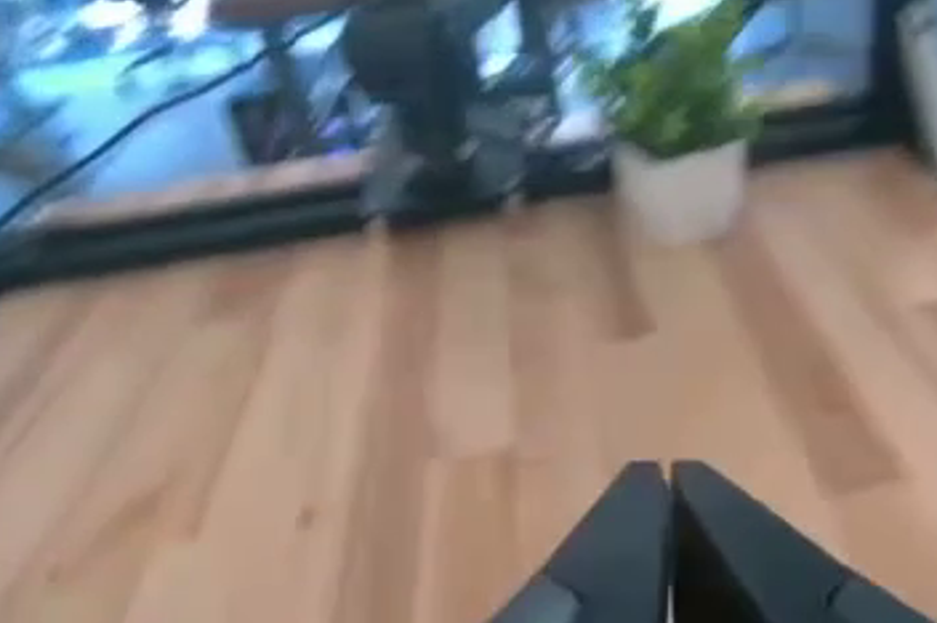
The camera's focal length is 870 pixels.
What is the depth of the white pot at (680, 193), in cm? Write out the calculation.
Actual size: about 8.3 cm
Edges: (621, 195), (744, 192)
Apparent size = sqrt((744 - 621)^2 + (195 - 192)^2) = 123 px
Distance from the camera = focal length * actual size / apparent size = 870 * 8.3 / 123 = 58.7 cm
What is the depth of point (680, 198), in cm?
55.7
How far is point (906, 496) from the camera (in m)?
0.372
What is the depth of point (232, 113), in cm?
243.4
